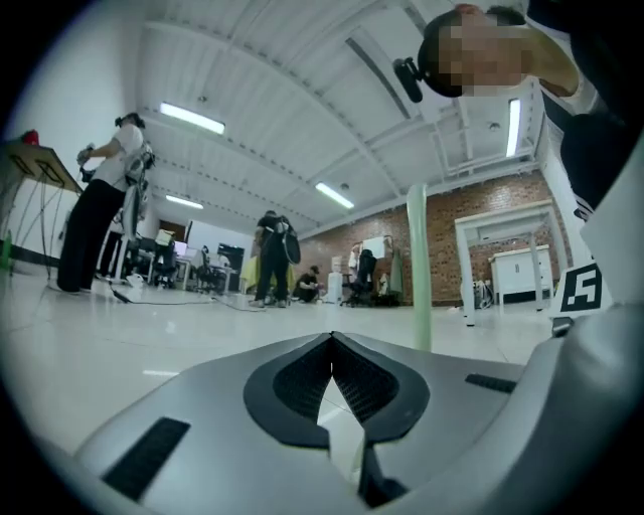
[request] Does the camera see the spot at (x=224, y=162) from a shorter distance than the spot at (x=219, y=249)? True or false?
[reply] True
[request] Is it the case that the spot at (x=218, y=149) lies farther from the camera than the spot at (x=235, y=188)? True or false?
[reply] False
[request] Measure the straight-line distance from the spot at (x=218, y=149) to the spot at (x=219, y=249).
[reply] 4.70 metres
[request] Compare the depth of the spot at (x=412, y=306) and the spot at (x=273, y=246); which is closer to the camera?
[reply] The spot at (x=273, y=246)
